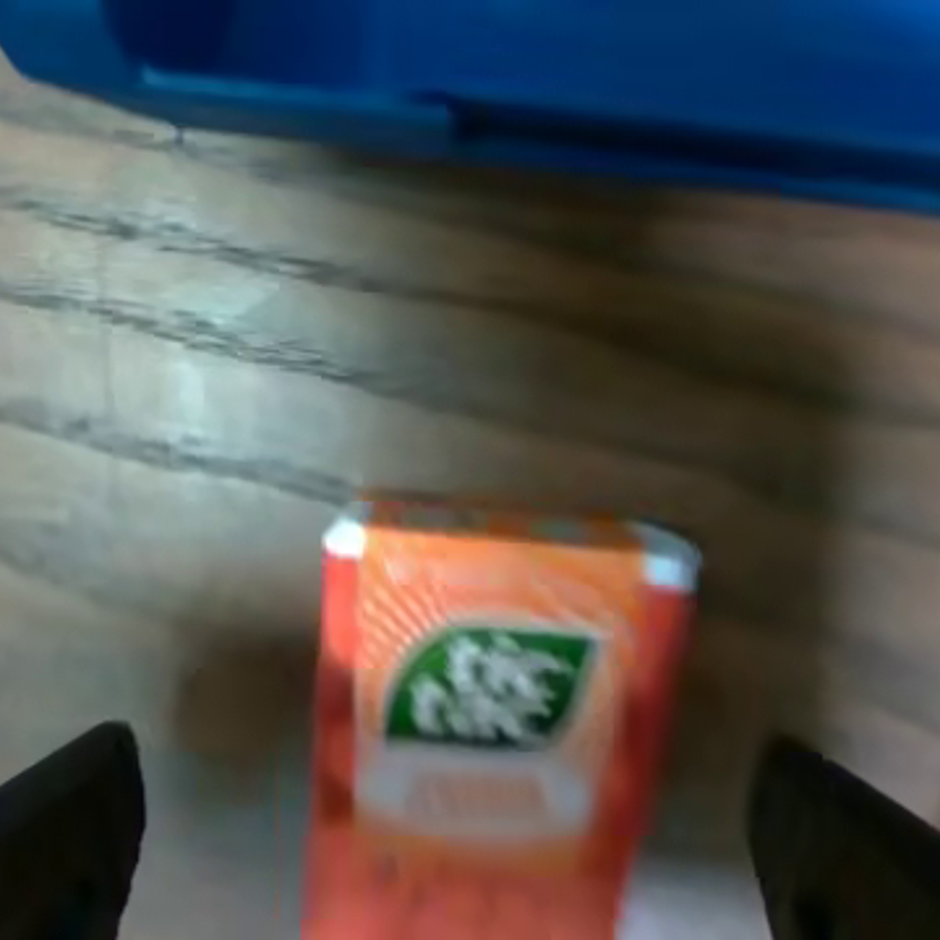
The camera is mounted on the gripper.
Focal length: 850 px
Q1. Relative to where the small orange rectangular candy box at (500, 719) is in the frame, is the blue three-compartment plastic tray at (659, 77) up or down?
A1. up

Q2. Which way does the blue three-compartment plastic tray at (659, 77) need to move, left or right, to be horizontally centred in the photo?
A2. left

Q3. With the blue three-compartment plastic tray at (659, 77) as the goal, is the required motion of the small orange rectangular candy box at (500, 719) to the left or to the right in the image?
A3. right

